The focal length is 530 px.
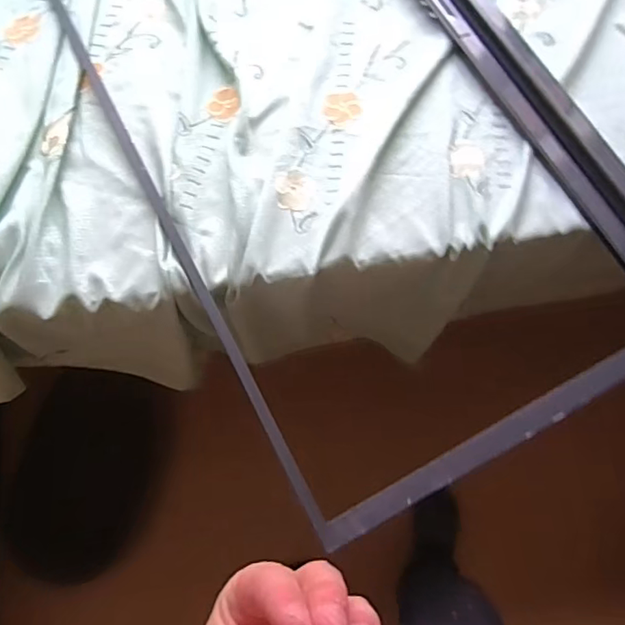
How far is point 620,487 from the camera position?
5.007ft

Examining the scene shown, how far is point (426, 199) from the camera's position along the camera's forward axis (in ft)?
2.359

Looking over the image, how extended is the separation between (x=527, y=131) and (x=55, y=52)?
70.9cm

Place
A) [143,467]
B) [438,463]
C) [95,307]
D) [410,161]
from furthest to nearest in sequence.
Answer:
[143,467], [410,161], [95,307], [438,463]

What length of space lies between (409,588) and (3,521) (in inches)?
39.37

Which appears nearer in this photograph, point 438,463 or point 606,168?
point 438,463

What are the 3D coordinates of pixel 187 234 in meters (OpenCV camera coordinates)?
(-0.168, -0.108, 0.699)

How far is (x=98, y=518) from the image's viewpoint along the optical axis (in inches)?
56.54

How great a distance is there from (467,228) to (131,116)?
19.77 inches

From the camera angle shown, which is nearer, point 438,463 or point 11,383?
point 438,463

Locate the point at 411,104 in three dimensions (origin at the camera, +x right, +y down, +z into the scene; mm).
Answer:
(143, -306, 756)

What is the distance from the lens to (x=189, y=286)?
2.217ft

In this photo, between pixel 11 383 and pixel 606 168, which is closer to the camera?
pixel 606 168

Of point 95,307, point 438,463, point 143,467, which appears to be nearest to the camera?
point 438,463

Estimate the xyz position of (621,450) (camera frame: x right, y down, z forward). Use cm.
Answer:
(86.1, 37.6, 150.2)

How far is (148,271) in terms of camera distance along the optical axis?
0.689 metres

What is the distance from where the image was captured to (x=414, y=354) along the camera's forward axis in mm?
1072

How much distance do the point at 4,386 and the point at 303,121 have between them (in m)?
0.587

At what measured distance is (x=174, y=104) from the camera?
742 millimetres

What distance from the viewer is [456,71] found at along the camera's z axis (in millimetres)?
770

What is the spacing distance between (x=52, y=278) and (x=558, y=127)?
0.711 m

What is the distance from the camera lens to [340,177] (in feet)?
2.412

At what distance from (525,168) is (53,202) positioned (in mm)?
647
